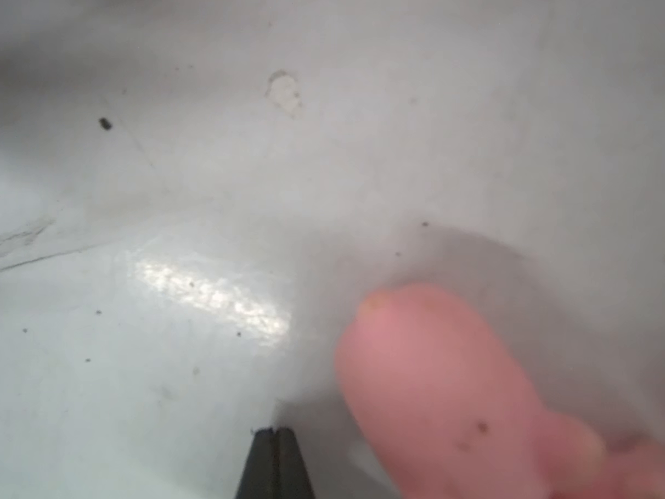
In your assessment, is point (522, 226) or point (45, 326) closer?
point (522, 226)

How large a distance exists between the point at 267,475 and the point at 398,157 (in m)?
0.069

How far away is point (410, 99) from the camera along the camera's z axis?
8.2cm

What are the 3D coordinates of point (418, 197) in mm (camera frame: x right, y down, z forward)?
(18, -11, 85)

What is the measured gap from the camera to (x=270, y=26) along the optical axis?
8.2cm

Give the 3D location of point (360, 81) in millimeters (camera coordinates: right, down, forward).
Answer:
(5, -35, 82)

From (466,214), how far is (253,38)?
0.199 feet

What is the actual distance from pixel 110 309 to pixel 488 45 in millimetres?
113

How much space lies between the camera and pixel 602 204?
0.267 feet

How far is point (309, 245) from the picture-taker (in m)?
0.090

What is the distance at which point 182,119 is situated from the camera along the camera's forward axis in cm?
8.8

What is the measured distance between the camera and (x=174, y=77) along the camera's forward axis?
0.285 ft

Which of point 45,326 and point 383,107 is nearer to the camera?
point 383,107

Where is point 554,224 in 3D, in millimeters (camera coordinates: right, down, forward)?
(43, -5, 83)

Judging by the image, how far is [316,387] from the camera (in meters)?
0.096

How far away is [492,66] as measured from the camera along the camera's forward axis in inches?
3.12

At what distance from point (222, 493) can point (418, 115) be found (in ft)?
0.356

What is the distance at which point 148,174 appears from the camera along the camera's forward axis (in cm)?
9.2

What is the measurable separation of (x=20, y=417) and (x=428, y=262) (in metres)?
0.140

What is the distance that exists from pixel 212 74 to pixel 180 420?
0.090 meters
